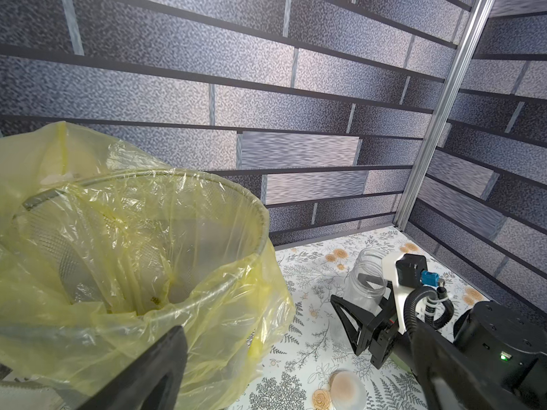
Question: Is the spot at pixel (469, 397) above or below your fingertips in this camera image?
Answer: below

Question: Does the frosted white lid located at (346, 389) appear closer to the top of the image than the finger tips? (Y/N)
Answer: N

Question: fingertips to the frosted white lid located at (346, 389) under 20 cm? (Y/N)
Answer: N

